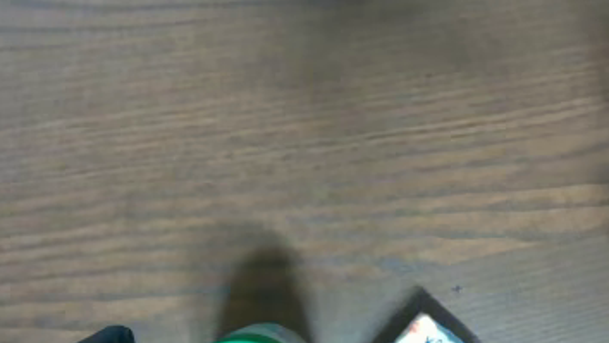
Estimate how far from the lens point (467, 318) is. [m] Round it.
The camera is separated from point (467, 318) by 0.34 m.
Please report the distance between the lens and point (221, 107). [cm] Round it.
The estimated depth of point (221, 107) from the camera is 38 cm.
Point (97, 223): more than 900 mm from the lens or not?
No.
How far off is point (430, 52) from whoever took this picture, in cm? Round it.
Relative to the camera, point (430, 52) sits at a depth of 37 cm.
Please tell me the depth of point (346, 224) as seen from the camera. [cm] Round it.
The camera sees point (346, 224) at a depth of 36 cm.
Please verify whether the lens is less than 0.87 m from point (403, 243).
Yes.
